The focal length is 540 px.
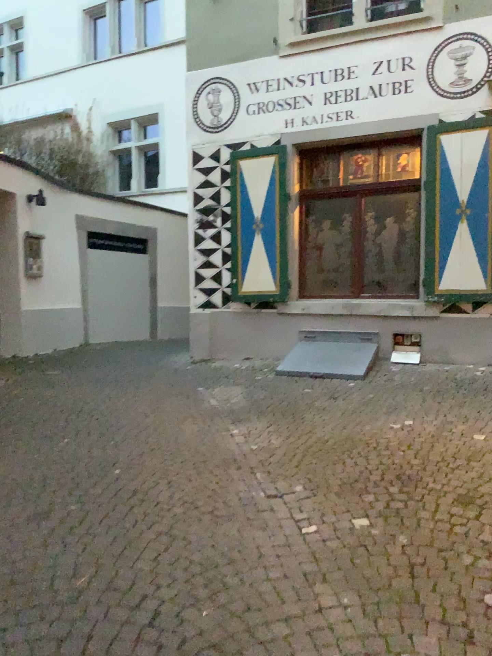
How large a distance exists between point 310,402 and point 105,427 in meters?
1.85

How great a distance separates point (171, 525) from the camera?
8.59 ft

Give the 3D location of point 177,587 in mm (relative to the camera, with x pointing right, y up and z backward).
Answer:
(-264, -1032, -2107)

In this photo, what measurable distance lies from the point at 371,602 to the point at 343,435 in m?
1.94

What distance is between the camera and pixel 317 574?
2250 mm

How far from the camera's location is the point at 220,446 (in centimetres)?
387

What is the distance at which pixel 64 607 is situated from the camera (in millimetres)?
1943

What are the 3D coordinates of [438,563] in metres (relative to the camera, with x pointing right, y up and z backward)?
(0.82, -1.03, -2.30)

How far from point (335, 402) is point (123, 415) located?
1.86 meters

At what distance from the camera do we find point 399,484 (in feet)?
10.1

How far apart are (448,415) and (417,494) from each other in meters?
1.44

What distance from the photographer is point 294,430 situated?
165 inches

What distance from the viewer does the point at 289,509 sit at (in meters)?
2.84

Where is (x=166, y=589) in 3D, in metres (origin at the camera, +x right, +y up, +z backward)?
(-0.30, -1.03, -2.09)

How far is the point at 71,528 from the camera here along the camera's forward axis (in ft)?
8.28

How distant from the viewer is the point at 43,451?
356 centimetres

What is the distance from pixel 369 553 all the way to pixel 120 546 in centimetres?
110
